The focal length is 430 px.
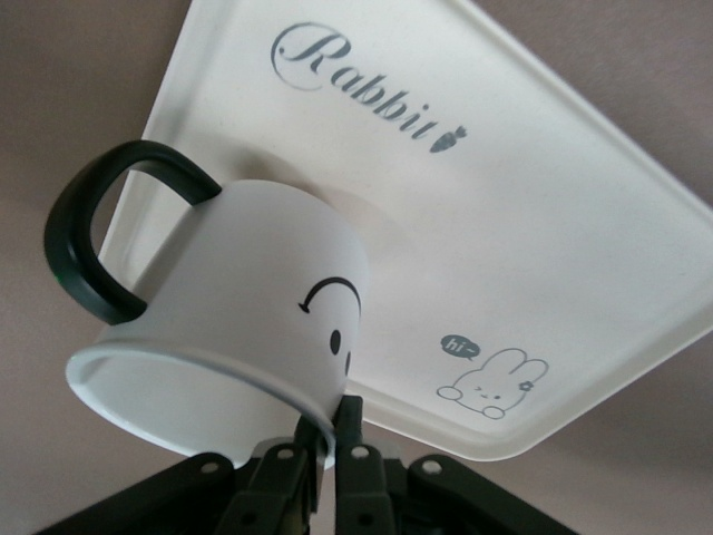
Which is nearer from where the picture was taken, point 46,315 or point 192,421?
point 192,421

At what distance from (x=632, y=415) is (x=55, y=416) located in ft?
1.321

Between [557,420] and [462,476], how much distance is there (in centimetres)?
22.3

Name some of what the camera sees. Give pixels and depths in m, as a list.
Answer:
- white smiley cup [230,330]: 0.123 m
- cream tray [535,213]: 0.209 m

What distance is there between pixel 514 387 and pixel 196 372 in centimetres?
19.9

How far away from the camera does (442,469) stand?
0.355ft

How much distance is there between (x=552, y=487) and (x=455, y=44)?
34.7 cm

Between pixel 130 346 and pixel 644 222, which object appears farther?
pixel 644 222

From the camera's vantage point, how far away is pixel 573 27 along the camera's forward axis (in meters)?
0.165

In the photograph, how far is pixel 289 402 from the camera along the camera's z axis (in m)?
0.125

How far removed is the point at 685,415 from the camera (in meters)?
0.299

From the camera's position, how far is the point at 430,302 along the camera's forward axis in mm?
241

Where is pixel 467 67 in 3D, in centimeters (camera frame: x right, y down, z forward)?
(4.3, -8.1, 17.0)

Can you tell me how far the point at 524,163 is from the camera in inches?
7.64

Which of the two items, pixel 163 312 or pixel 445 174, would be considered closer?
pixel 163 312

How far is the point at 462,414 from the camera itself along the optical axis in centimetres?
30.2

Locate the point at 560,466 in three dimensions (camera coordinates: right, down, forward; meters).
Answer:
(0.157, 0.152, 0.335)

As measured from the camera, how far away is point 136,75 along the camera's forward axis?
0.567ft
